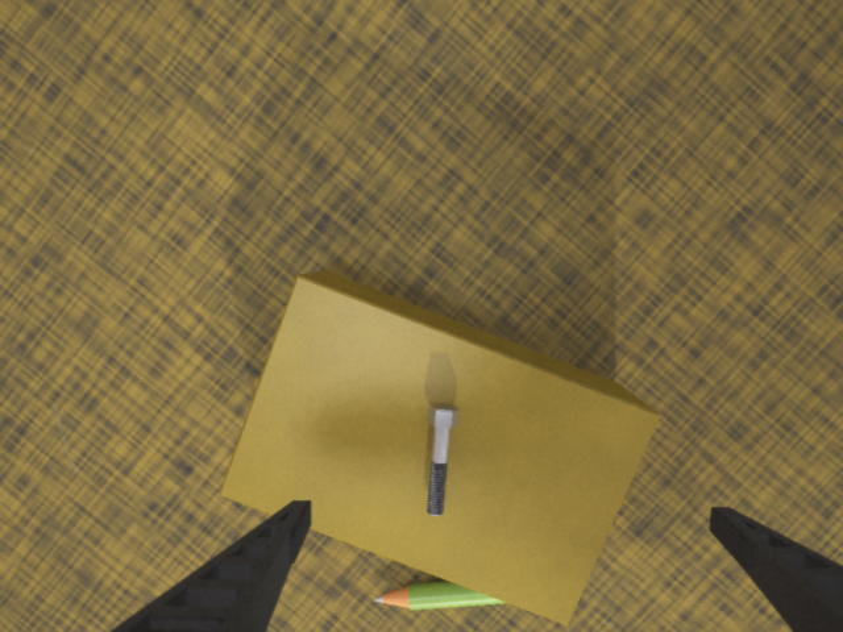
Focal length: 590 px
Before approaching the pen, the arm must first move 18 mm to the left and 88 mm down.
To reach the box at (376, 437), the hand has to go left.
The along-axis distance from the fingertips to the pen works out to 97 mm.
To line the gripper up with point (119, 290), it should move 155 mm to the left and 43 mm up.
